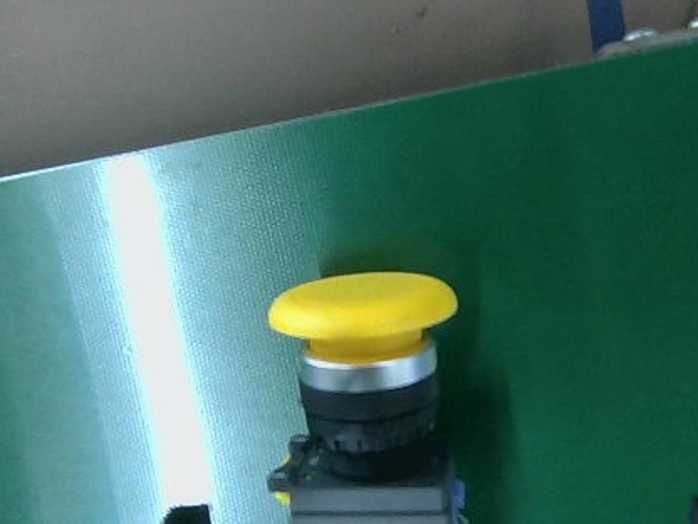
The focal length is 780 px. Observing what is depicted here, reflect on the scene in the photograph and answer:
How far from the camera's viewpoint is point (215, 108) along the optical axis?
0.843ft

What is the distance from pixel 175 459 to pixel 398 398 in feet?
0.22

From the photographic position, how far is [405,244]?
182 millimetres

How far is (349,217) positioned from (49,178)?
7.5 centimetres

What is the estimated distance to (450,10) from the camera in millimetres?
241

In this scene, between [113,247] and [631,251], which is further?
[113,247]

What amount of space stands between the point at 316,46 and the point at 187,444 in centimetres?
12.9

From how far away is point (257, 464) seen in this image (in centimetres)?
19.6

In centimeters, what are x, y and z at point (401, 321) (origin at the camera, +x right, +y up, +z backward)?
(1.1, -1.2, -16.2)

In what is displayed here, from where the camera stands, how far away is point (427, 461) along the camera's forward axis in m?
0.17

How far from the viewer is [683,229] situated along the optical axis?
0.17 m

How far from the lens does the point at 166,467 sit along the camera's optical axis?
200 millimetres

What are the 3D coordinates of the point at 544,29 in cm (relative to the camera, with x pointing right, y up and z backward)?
(6.0, 7.2, -23.6)

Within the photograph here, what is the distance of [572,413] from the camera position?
0.593ft

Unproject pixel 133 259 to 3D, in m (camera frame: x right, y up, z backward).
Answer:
(-0.053, 0.001, -0.194)

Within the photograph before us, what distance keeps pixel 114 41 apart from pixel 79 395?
0.12 m

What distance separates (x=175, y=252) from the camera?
0.631 ft

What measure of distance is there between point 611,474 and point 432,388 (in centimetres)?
4.9

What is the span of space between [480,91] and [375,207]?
0.117ft
